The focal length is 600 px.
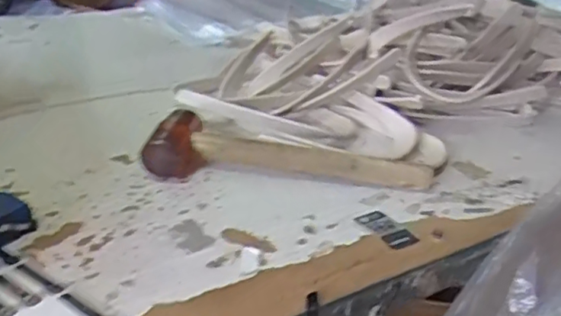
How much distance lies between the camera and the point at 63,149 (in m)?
0.697

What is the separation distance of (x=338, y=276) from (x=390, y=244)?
6.6cm

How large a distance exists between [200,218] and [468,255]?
0.253 meters

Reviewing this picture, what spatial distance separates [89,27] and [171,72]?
298 mm

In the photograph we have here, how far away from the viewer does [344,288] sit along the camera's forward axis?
48.9 centimetres

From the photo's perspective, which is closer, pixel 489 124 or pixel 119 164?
pixel 119 164

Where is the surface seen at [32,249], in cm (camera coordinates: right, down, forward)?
(-20.5, 7.5, 49.6)

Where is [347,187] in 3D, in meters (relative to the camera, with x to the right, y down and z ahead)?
(0.070, 0.030, 0.621)

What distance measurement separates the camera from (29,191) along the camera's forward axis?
1.901 ft

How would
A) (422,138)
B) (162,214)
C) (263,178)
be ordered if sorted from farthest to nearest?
1. (422,138)
2. (263,178)
3. (162,214)

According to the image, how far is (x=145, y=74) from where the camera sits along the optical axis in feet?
4.381

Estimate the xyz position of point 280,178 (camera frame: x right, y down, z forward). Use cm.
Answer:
(0.0, 2.2, 63.2)

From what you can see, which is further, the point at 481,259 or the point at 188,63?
the point at 188,63

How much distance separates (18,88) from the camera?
831 millimetres

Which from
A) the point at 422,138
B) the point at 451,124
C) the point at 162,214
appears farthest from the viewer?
the point at 451,124

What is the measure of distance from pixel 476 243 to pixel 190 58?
2.515 ft

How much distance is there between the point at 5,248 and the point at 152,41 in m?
0.832

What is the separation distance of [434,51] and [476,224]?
376 mm

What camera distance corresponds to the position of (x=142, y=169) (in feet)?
2.019

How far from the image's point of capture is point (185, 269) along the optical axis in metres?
0.482

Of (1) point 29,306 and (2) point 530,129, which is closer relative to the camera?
(1) point 29,306

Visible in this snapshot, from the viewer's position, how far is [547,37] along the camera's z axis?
0.887m

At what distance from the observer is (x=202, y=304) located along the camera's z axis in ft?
1.456
